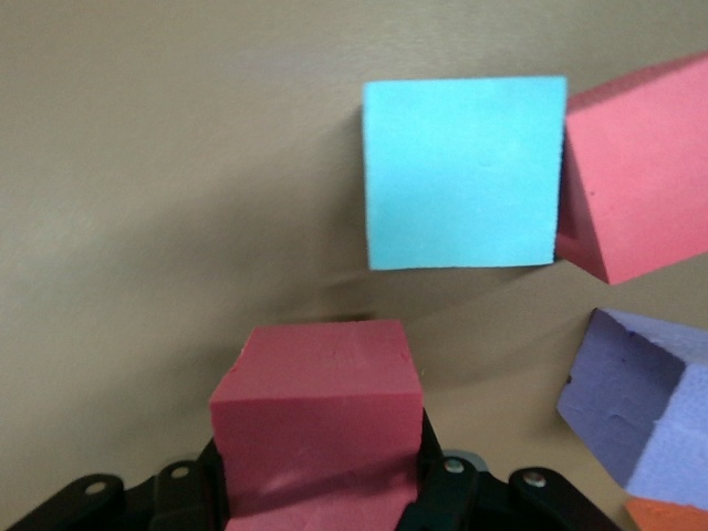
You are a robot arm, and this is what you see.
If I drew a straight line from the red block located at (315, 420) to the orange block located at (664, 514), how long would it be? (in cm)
21.8 cm.
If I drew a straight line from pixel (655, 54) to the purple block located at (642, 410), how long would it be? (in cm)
14.3 cm.
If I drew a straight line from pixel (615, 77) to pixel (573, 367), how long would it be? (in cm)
13.2 cm.
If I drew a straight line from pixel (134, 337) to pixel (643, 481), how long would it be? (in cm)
22.7 cm.
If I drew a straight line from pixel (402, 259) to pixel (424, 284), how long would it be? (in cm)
6.4 cm.
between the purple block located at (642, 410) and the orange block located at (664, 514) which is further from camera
The orange block.
